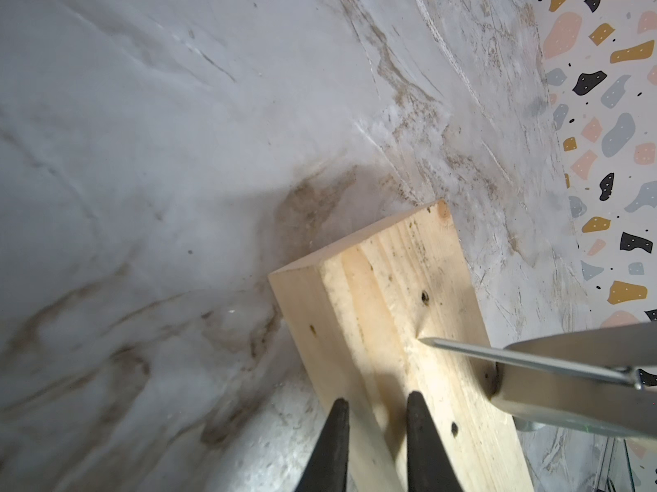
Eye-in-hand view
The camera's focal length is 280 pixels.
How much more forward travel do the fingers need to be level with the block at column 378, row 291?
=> 14 millimetres
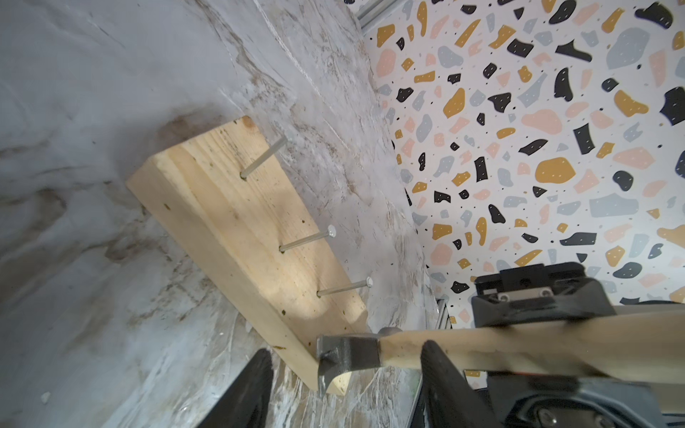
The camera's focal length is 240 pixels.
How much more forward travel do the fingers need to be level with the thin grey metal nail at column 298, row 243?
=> 71 millimetres
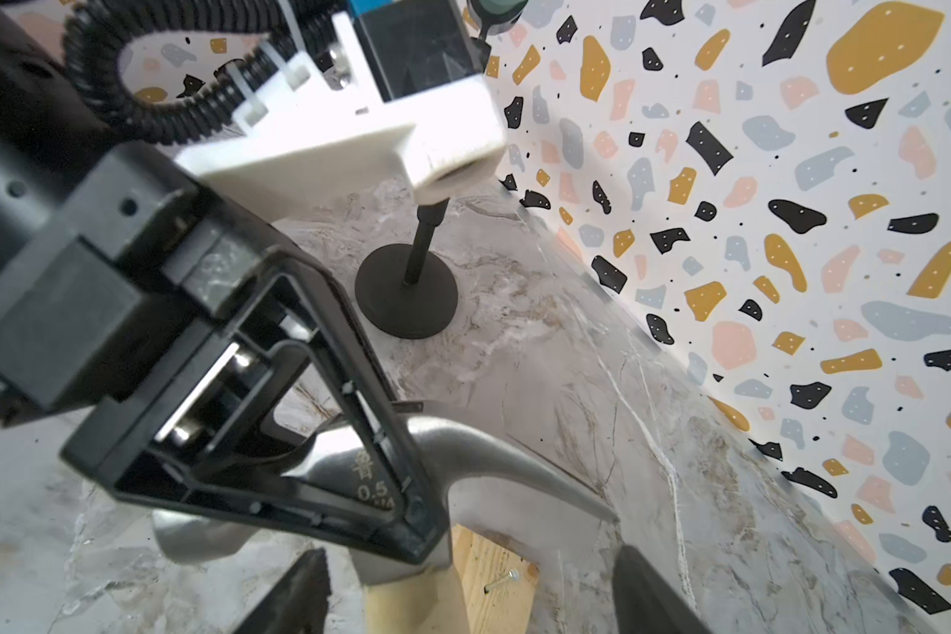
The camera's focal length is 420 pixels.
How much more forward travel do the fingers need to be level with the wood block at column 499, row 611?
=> 127 millimetres
